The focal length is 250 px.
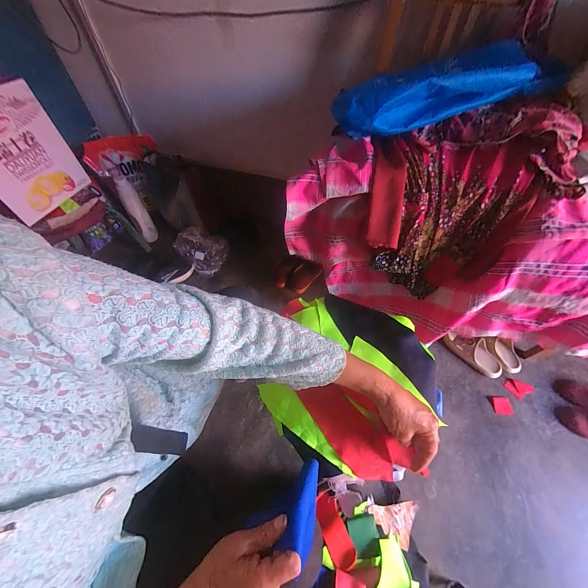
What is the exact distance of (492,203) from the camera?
1.663 feet

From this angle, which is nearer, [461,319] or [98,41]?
[461,319]

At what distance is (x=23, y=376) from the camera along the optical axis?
0.176 metres

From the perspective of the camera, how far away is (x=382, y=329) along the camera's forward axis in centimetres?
49.6

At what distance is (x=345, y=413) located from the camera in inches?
16.62

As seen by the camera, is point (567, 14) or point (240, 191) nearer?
point (567, 14)

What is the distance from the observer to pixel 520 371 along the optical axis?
90.6 cm

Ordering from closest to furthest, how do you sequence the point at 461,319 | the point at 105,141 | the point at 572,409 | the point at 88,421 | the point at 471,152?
the point at 88,421, the point at 471,152, the point at 461,319, the point at 572,409, the point at 105,141

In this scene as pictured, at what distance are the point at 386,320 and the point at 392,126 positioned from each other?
40.4cm

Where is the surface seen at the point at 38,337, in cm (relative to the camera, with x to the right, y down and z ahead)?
(-17.3, 2.9, 17.1)

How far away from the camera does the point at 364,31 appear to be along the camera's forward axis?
654mm

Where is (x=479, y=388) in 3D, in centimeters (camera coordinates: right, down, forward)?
(65.2, 33.4, 88.6)

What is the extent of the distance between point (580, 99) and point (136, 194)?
4.640ft

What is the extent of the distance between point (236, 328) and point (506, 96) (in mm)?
722

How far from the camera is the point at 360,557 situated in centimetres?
55.2

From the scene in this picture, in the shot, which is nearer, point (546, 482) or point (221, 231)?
point (546, 482)

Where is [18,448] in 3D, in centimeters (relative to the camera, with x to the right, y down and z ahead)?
(-19.1, 10.7, 17.4)

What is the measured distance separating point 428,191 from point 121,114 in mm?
1415

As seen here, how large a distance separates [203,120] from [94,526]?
1377 millimetres

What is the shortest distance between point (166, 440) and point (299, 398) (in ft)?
0.697

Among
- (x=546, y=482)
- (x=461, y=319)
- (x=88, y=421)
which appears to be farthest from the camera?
(x=546, y=482)

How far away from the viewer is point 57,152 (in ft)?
2.750

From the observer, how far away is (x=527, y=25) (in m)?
0.532
